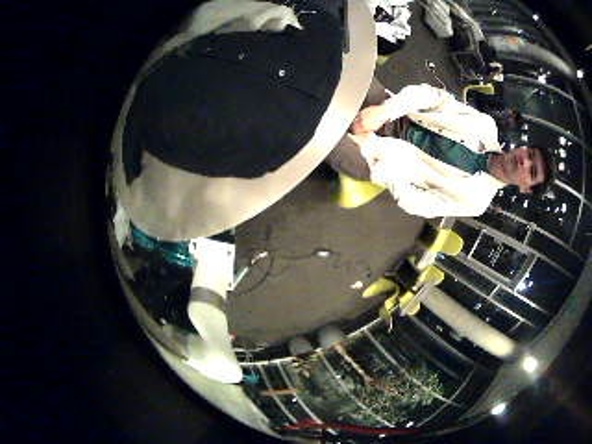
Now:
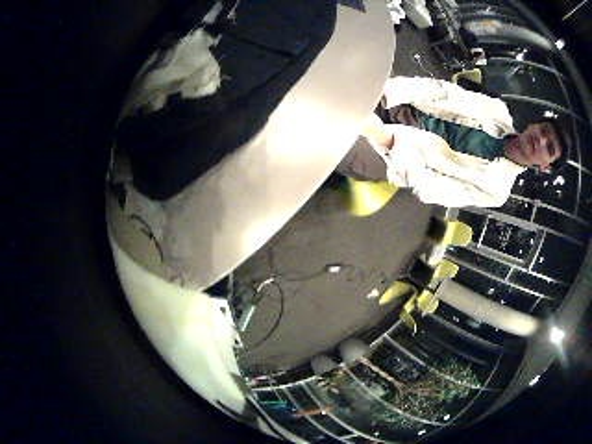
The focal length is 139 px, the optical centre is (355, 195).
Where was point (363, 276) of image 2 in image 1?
[349, 266]
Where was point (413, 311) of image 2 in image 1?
[394, 310]
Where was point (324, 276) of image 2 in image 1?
[313, 259]
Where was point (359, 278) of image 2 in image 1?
[346, 267]
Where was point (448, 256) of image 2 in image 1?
[438, 263]
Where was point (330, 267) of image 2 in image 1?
[319, 252]
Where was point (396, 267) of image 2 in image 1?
[383, 264]
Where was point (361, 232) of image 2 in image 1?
[353, 224]
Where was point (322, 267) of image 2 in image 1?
[313, 250]
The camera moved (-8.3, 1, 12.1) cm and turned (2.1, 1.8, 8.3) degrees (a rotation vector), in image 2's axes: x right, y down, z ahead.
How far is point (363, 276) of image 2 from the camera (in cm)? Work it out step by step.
Same point in image 1: (349, 266)
Lens distortion: too large to triangulate
Estimated depth ≈ 150.9 cm
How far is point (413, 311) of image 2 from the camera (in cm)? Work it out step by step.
Same point in image 1: (394, 310)
Lens distortion: too large to triangulate
Estimated depth ≈ 272.0 cm
